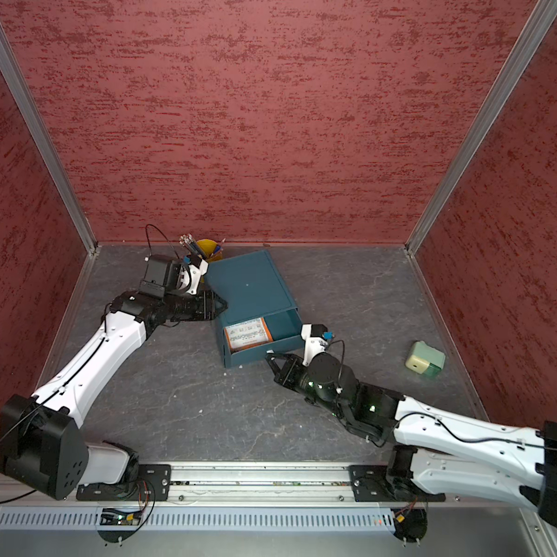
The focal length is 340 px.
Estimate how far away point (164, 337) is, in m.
0.997
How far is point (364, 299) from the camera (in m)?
1.089
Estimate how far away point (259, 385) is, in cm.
90.6
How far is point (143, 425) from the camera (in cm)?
83.5
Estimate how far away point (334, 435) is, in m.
0.827
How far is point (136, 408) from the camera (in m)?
0.862
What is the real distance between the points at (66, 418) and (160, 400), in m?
0.488
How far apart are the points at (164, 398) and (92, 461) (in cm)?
35.3
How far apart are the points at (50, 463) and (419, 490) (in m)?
0.643
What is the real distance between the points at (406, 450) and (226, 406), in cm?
41.6
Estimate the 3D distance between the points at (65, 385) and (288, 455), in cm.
56.8
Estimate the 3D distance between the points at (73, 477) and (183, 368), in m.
0.491
